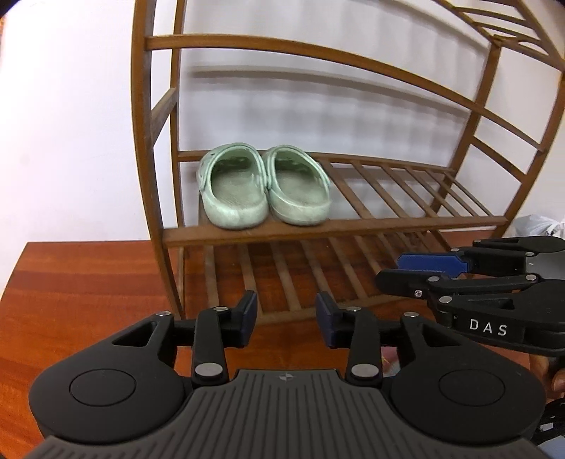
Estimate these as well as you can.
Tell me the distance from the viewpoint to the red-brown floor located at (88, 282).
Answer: Somewhere near 44.6 centimeters.
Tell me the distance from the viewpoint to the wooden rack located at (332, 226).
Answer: Somewhere near 31.7 centimeters.
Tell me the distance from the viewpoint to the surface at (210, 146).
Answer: Somewhere near 46.8 centimeters.
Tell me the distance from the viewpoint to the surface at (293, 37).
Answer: Somewhere near 35.9 centimeters.
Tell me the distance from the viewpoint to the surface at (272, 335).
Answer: Somewhere near 45.6 centimeters.
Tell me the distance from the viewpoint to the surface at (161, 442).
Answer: Somewhere near 3.4 centimeters.
